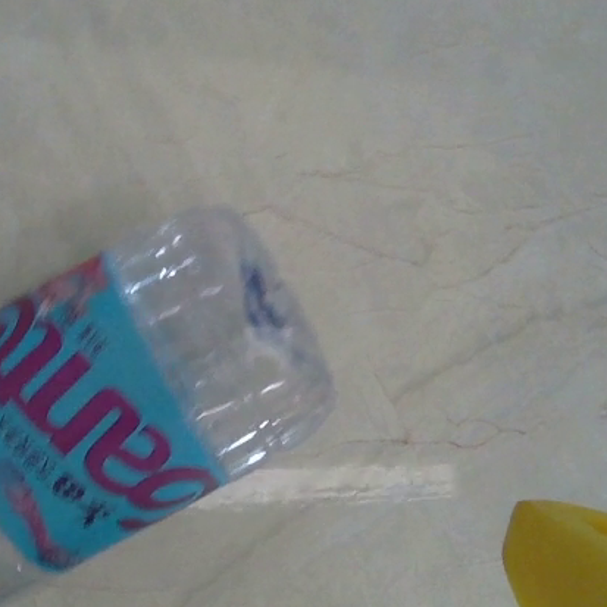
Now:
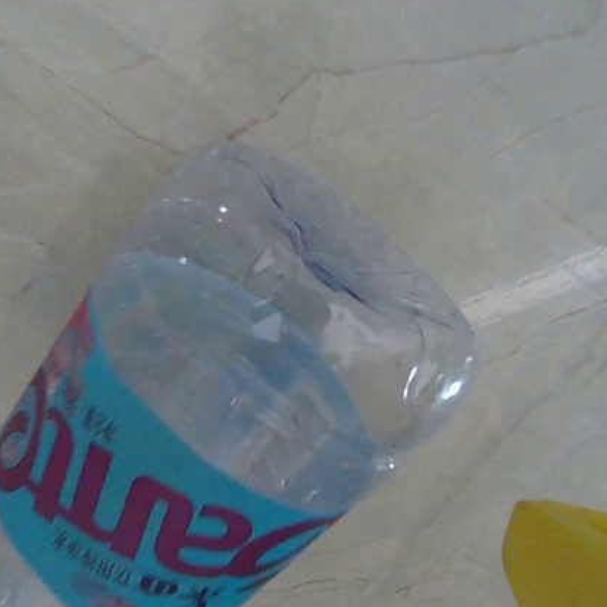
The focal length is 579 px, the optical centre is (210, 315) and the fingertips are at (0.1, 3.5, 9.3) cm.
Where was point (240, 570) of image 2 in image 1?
[136, 497]
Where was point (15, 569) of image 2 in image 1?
out of view
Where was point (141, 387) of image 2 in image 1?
[140, 322]
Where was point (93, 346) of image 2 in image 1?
[105, 286]
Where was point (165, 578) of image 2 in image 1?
[79, 481]
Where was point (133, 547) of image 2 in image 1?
[69, 445]
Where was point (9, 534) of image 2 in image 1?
out of view
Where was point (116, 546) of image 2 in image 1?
[56, 441]
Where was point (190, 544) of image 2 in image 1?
[117, 456]
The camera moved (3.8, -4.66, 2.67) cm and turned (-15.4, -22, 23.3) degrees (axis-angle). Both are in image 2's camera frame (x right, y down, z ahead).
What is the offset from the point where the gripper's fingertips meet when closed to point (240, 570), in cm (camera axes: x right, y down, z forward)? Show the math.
Match in image 1: (136, 497)
Lens distortion: small
Corrected for the turn = (136, 497) rotated by (15.4, 22, -23.3) degrees = (403, 311)
Disparity in y = 311 - 570 = -259 px
Pixels from centre = 311 - 315 = -4 px
Depth = (focal length * move down - pixels from centre * move ahead) / disparity = (579 * (-4.66) - (-4) * 2.67) / (-259) = (-2698.14 - (-10.68)) / (-259) = -2687.46 / (-259) = 10.4 cm
Right of the camera = (x - centre x) * depth / focal length = (240 - 210) * 10.4 / 579 = 0.5 cm
Down from the camera = (y - centre y) * depth / focal length = (570 - 315) * 10.4 / 579 = 4.6 cm
From the fingertips = (right, down, depth) - fingertips = (0.5, 4.6, 10.4) - (0.1, 3.5, 9.3) = (0.4, 1.1, 1.1) cm
Would the fingertips close on that exact spot? maybe
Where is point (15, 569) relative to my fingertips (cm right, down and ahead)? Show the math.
Match in image 1: out of view, so can't triangulate
Estimated depth ~ 11.5 cm
Right of the camera = (x - centre x) * depth / focal length = (15 - 210) * 11.5 / 579 = -3.9 cm
Down from the camera = (y - centre y) * depth / focal length = (569 - 315) * 11.5 / 579 = 5.0 cm
From the fingertips = (right, down, depth) - fingertips = (-3.9, 5.0, 11.5) - (0.1, 3.5, 9.3) = (-4.0, 1.5, 2.2) cm
Would the fingertips close on that exact spot? no
